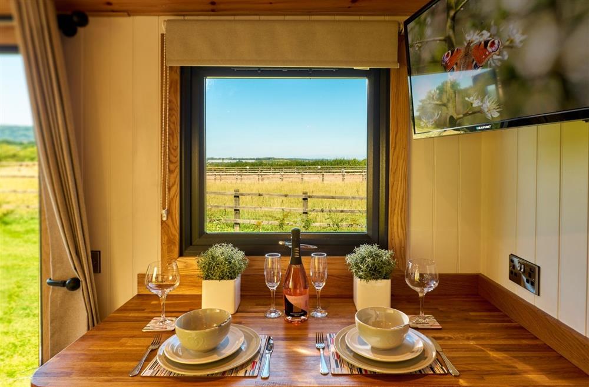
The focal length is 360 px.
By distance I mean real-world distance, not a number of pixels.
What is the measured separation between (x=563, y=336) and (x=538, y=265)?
224 mm

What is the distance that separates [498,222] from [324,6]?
113 centimetres

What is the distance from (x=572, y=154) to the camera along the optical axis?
1020mm

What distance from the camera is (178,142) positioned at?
5.12 ft

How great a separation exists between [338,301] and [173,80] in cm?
117

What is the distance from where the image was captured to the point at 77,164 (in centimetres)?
149

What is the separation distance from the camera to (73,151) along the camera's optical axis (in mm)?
1482

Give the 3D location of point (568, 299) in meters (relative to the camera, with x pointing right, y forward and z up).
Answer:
(0.79, 1.03, -0.30)

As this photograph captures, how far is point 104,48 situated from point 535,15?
158 cm

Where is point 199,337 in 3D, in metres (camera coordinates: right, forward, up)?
(-0.24, 0.92, -0.37)

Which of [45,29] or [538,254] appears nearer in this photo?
[538,254]

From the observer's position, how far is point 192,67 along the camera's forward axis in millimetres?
1612

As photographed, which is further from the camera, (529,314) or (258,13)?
(258,13)

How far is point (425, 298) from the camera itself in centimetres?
152

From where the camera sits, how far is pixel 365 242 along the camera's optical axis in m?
1.64

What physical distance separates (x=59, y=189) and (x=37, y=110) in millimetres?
312

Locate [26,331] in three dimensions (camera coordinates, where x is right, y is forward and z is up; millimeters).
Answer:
(-1211, 1627, -623)

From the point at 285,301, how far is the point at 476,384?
62cm

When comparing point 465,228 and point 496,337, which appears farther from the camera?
point 465,228

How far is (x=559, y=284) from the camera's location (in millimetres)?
1067

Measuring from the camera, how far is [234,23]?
4.91ft
